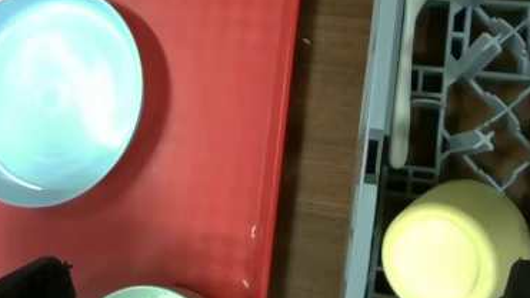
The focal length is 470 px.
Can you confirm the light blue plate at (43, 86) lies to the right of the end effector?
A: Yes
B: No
B
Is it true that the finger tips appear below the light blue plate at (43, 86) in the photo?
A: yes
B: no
A
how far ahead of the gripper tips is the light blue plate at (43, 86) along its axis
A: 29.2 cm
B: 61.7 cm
A
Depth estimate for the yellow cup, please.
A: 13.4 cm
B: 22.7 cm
B
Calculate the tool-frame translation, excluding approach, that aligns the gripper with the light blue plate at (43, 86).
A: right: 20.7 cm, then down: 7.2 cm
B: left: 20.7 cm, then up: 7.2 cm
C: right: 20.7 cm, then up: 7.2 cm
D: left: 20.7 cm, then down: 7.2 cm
D
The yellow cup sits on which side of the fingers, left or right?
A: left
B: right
B
